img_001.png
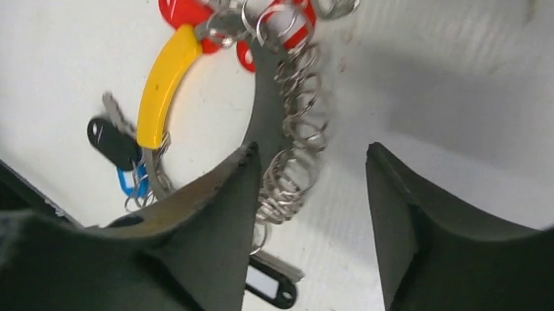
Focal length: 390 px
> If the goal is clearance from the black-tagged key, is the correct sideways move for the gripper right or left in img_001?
right
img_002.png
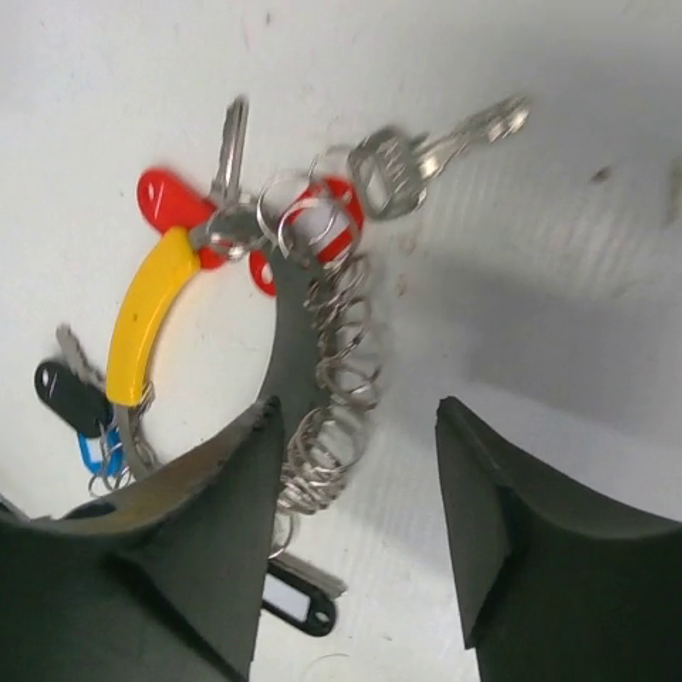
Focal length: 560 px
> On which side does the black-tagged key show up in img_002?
left
